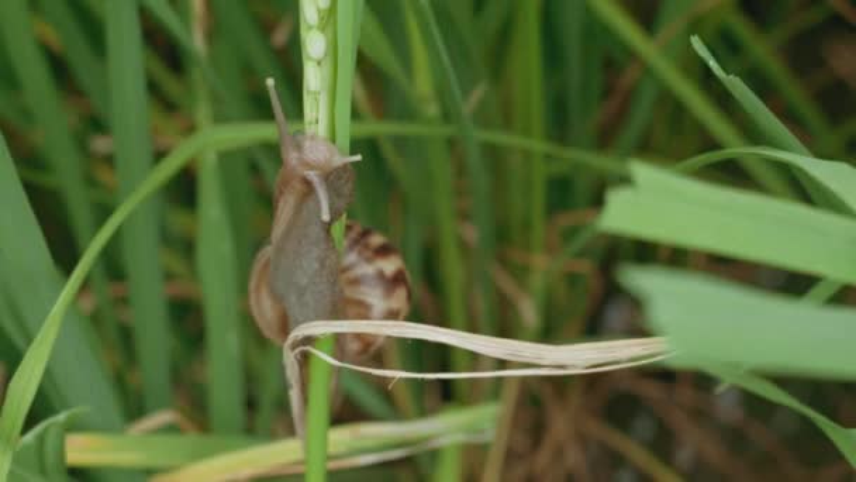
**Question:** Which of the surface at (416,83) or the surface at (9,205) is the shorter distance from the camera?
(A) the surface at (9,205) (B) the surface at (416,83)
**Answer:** A

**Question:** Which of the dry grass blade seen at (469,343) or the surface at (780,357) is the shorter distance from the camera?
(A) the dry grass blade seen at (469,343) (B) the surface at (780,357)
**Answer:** B

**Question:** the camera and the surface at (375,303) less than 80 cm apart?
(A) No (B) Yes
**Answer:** B

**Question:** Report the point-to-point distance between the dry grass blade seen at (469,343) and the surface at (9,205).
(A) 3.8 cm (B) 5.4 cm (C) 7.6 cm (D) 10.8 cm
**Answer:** D

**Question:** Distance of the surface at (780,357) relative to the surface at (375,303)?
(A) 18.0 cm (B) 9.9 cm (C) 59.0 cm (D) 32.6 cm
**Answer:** A

